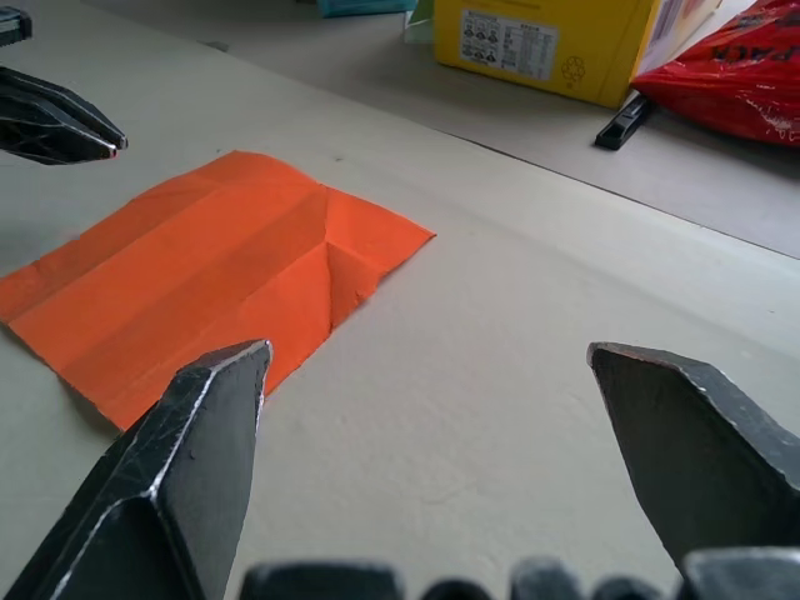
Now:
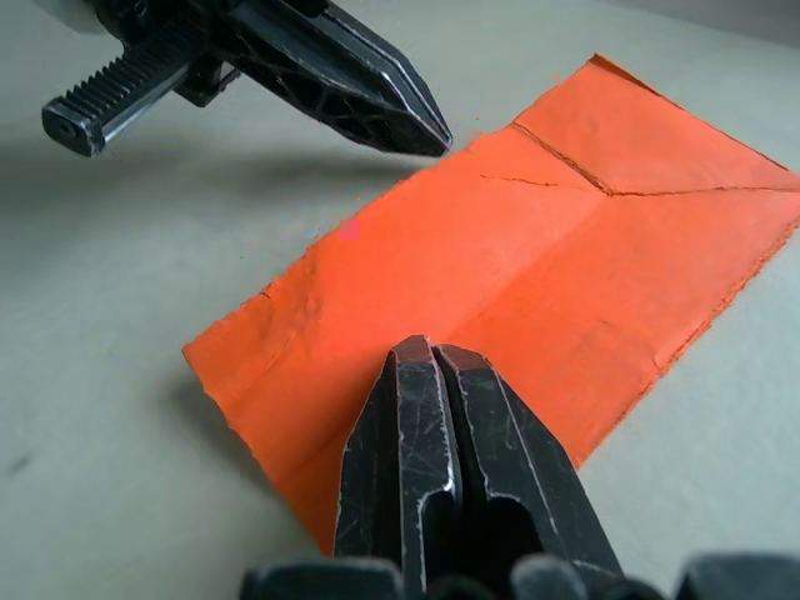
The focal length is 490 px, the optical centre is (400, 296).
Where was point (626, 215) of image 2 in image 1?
[234, 195]
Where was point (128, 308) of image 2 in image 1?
out of view
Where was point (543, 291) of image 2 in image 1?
[181, 234]
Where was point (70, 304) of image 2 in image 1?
out of view
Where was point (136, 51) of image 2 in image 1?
out of view
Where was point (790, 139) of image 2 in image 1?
[345, 150]
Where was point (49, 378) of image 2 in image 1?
out of view
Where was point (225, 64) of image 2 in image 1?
out of view
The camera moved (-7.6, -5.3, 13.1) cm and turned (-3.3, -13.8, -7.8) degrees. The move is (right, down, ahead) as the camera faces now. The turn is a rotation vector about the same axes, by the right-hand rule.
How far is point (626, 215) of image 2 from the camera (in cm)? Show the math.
In image 1: (234, 195)
Lens distortion: small
With the camera's turn undone = (234, 195) rotated by (3.3, 13.8, 7.8) degrees = (372, 157)
Disparity in x = 372 - 626 = -254 px
Pixels from centre = 372 - 400 = -28 px
Depth = (focal length * move right - pixels from centre * move ahead) / disparity = (490 * (-7.6) - (-28) * 13.1) / (-254) = (-3724 - (-366.8)) / (-254) = -3357.2 / (-254) = 13.2 cm
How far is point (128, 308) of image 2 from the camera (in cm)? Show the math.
In image 1: out of view, so can't triangulate
Estimated depth: about 14.1 cm
